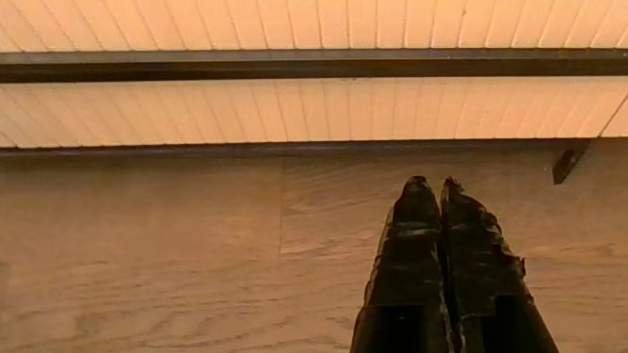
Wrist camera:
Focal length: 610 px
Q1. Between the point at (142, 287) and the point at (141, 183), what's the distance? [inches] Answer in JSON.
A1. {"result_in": 5.8}

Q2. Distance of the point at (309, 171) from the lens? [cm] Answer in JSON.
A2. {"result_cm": 83.6}

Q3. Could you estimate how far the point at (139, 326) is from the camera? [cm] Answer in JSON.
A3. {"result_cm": 76.8}

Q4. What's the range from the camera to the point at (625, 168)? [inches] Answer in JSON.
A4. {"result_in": 29.8}

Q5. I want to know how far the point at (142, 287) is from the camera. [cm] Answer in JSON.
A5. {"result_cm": 79.1}

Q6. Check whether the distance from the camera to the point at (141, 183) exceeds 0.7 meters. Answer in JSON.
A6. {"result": true}

